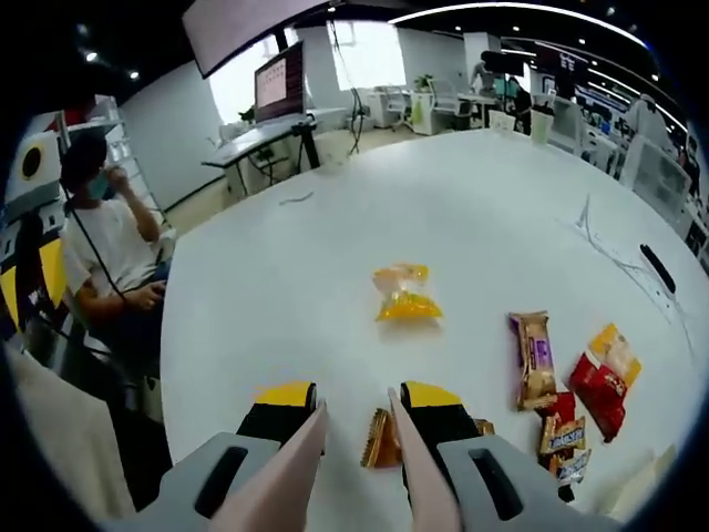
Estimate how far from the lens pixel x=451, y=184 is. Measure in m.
about 0.350 meters
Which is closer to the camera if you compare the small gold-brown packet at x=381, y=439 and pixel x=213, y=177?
the small gold-brown packet at x=381, y=439
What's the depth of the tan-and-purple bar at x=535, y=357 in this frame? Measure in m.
about 0.127 meters
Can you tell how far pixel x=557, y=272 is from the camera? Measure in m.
about 0.193 meters
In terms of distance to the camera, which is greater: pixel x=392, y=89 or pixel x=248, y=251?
pixel x=392, y=89
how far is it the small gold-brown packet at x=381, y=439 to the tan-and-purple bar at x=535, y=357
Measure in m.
about 0.122 meters
